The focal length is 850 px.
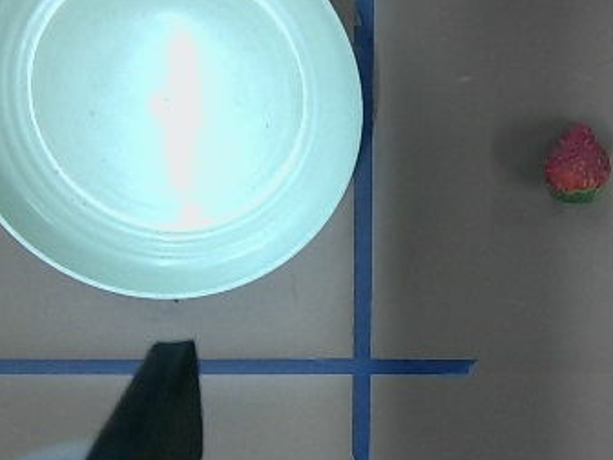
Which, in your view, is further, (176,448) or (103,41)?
(103,41)

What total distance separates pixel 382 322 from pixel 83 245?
0.533 ft

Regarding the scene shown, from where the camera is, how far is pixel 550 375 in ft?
1.567

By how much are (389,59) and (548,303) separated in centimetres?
16.1

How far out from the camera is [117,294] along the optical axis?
479 millimetres

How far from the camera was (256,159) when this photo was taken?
439 mm

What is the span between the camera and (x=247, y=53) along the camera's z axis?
0.419m

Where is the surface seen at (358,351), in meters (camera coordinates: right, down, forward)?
(0.029, 0.067, 0.481)

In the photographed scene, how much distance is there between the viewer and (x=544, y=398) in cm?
48.3

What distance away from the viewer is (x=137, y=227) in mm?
455

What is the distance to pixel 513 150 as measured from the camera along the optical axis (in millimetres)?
432

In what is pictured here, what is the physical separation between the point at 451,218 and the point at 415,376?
3.79 inches

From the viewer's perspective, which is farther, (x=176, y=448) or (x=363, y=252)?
(x=363, y=252)

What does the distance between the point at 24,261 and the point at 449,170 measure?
23.2 centimetres

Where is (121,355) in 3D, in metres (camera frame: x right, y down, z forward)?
(-0.101, 0.068, 0.492)

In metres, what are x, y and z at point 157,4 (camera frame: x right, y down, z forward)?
(-0.072, -0.109, 0.414)

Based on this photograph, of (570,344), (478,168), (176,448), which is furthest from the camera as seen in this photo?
(570,344)

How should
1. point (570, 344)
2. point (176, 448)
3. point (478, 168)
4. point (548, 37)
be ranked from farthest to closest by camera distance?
point (570, 344)
point (478, 168)
point (548, 37)
point (176, 448)

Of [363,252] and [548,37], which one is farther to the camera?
[363,252]

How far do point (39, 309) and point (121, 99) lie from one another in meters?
0.130

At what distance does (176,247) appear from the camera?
45.5 cm

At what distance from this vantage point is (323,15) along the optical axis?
39.8 centimetres

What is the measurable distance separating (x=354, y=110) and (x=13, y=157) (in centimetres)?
17.2
